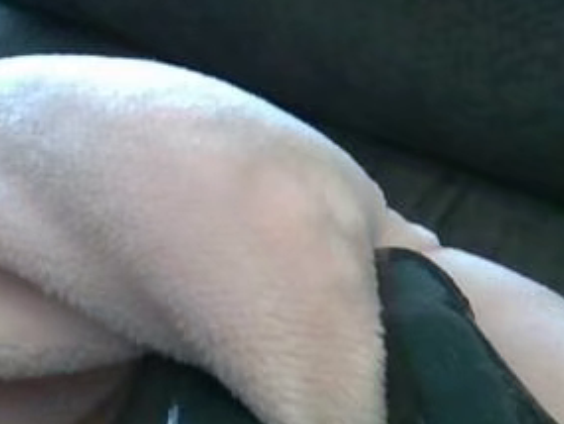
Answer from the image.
Report the depth value at the spot at (388, 96). (Unit: inches) Leave out the unit. Answer: 19.0
dist the spot at (471, 207) to the spot at (442, 197), in inches? Leave out the unit. Answer: 0.7
Estimate the camera's range to the spot at (6, 379). (Unit: inches) Leave out the unit. Answer: 2.9
Is it the case that the spot at (471, 207) is closer to the camera than the spot at (297, 209)? Answer: nope
what depth is the spot at (135, 107) at
(Unit: inches) Leave out the unit. Answer: 2.8
depth from camera for the spot at (139, 238)
(Unit: inches) Leave out the unit. Answer: 2.6
How long would a straight line from the spot at (139, 238) to the spot at (297, 209) be, in inches? Leave out the unit. Answer: 0.6
